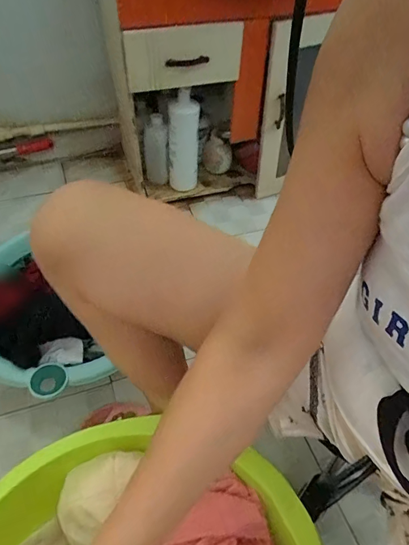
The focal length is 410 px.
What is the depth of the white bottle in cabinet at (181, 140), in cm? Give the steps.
Edges: (183, 88), (183, 192)
Real span ≈ 25.4 cm
Apparent span = 192 - 88 = 104 px
Distance = focal length × real span / apparent span = 410 × 25.4 / 104 = 100.1 cm
